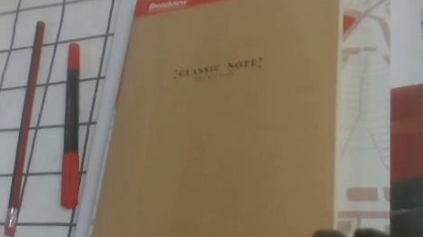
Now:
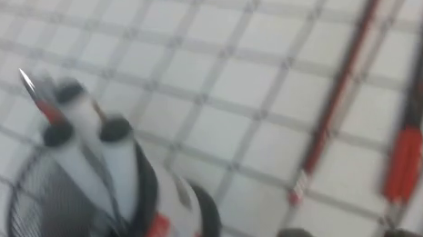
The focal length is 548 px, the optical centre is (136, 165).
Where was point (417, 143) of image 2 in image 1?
[77, 161]
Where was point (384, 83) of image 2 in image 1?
[51, 126]
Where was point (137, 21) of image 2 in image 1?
out of view
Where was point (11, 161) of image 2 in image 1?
out of view
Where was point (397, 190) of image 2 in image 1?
[70, 199]
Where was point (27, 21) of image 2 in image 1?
out of view
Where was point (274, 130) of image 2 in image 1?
out of view
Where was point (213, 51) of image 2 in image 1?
out of view
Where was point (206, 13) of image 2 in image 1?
out of view
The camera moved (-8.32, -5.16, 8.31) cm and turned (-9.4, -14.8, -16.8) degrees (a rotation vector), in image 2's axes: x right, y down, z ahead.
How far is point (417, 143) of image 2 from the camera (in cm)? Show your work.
Same point in image 1: (77, 161)
Lens distortion: small
Without the rotation = (77, 161) rotated by (9.4, 14.8, 16.8) degrees = (235, 74)
Disparity in x = 235 - 417 = -182 px
Pixels from centre = 235 - 136 = 99 px
Depth = (focal length · move right - pixels from centre · move ahead) / disparity = (548 · (-8.32) - 99 · 8.31) / (-182) = (-4559.36 - 822.69) / (-182) = -5382.05 / (-182) = 29.6 cm
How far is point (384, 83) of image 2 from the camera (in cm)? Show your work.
Same point in image 1: (51, 126)
Lens distortion: small
Without the rotation = (51, 126) rotated by (9.4, 14.8, 16.8) degrees = (220, 32)
Disparity in x = 220 - 384 = -164 px
Pixels from centre = 220 - 136 = 84 px
Depth = (focal length · move right - pixels from centre · move ahead) / disparity = (548 · (-8.32) - 84 · 8.31) / (-164) = (-4559.36 - 698.04) / (-164) = -5257.4 / (-164) = 32.1 cm
